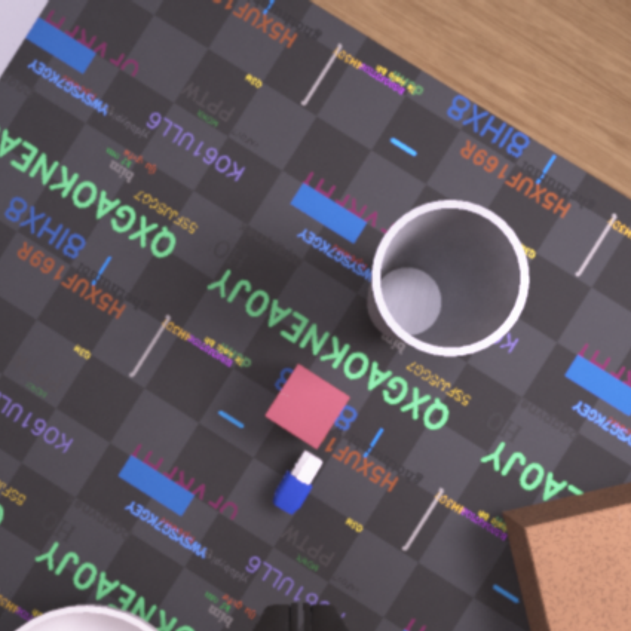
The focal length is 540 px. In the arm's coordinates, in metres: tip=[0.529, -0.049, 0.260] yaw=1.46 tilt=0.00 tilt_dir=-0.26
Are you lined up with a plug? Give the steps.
Plug: pixel (297, 483)
Going straight down, the gripper lands at: (298, 444)
Gap right in the picture: about -0.001 m
Gap up in the picture: about -0.020 m
Picture right, in the arm's axes = (cos(yaw), sin(yaw)) = (cos(1.46), sin(1.46)) = (0.111, 0.994)
Picture up, in the arm's axes = (-sin(yaw), cos(yaw)) = (-0.994, 0.111)
Move = gap right * picture right + gap up * picture up = -0.001 * (0.111, 0.994) + (-0.020) * (-0.994, 0.111) = (0.020, -0.003) m
Target = tip + move = (0.529, -0.049) + (0.020, -0.003) = (0.549, -0.052) m
Length of the move = sqrt(0.020^2 + (-0.003)^2) = 0.02022 m
Lined up (within 0.02 m)? 0.02022 >= 0.02, so no
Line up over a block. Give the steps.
Block: pixel (308, 406)
Going straight down, the gripper lands at: (298, 444)
Gap right in the picture: about 0.005 m
Gap up in the picture: about 0.025 m
Picture right, in the arm's axes = (cos(yaw), sin(yaw)) = (cos(1.46), sin(1.46)) = (0.111, 0.994)
Picture up, in the arm's axes = (-sin(yaw), cos(yaw)) = (-0.994, 0.111)
Move = gap right * picture right + gap up * picture up = 0.005 * (0.111, 0.994) + 0.025 * (-0.994, 0.111) = (-0.024, 0.008) m
Target = tip + move = (0.529, -0.049) + (-0.024, 0.008) = (0.505, -0.041) m
Length of the move = sqrt((-0.024)^2 + 0.008^2) = 0.025 m
Lined up to begin with (within 0.02 m)? 0.025 >= 0.02, so no
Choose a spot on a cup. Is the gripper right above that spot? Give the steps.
Cup: pixel (447, 279)
Going straight down, the gripper lands at: (298, 444)
Gap right in the picture: about 0.084 m
Gap up in the picture: about 0.093 m
Picture right, in the arm's axes = (cos(yaw), sin(yaw)) = (cos(1.46), sin(1.46)) = (0.111, 0.994)
Picture up, in the arm's axes = (-sin(yaw), cos(yaw)) = (-0.994, 0.111)
Move = gap right * picture right + gap up * picture up = 0.084 * (0.111, 0.994) + 0.093 * (-0.994, 0.111) = (-0.083, 0.094) m
Target = tip + move = (0.529, -0.049) + (-0.083, 0.094) = (0.446, 0.045) m
Length of the move = sqrt((-0.083)^2 + 0.094^2) = 0.125 m
Lined up (within 0.02 m)? 0.125 >= 0.02, so no
